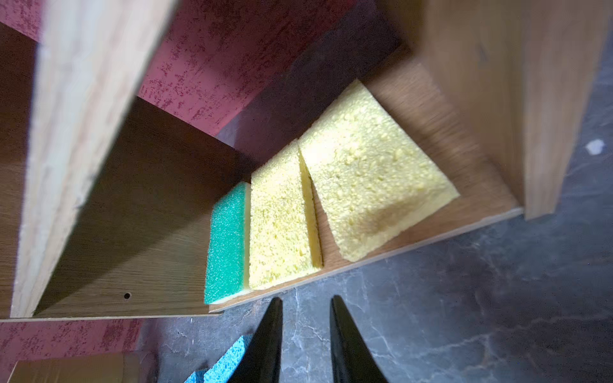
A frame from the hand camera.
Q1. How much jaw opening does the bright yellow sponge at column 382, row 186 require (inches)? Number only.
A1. 2.9

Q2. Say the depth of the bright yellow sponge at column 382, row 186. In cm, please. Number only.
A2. 13.8

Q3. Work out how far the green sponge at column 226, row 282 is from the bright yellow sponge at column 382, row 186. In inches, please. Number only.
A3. 6.9

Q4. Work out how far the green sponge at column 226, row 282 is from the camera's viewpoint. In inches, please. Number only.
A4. 8.5

